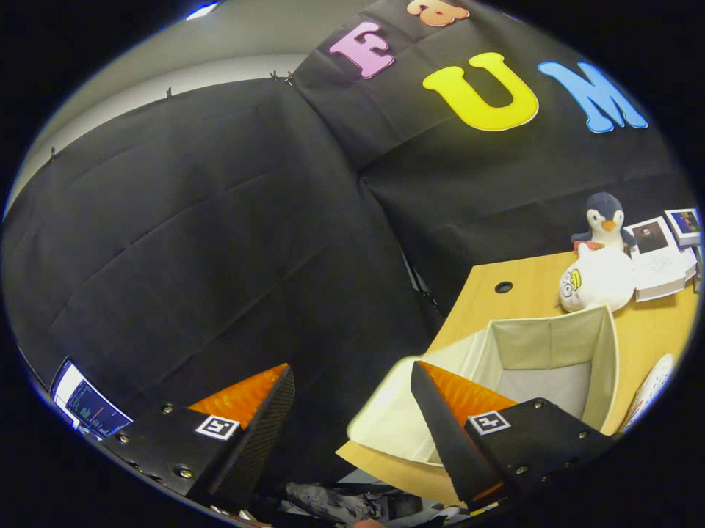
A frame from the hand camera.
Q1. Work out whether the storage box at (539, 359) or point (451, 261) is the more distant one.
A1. point (451, 261)

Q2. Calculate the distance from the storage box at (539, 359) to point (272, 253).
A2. 73.9 cm

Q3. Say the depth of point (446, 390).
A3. 9.8 cm

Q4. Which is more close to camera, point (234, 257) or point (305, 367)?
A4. point (234, 257)

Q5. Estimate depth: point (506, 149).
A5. 54.3 cm

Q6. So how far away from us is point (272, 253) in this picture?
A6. 70.5 cm

